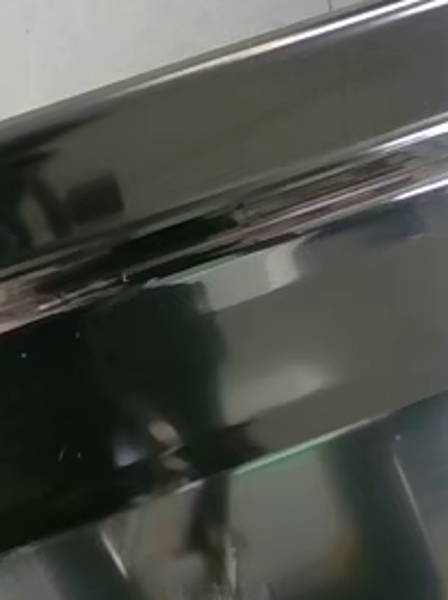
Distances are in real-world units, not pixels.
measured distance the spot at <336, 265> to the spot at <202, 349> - 2cm
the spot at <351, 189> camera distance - 11cm
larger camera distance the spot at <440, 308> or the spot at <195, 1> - the spot at <440, 308>
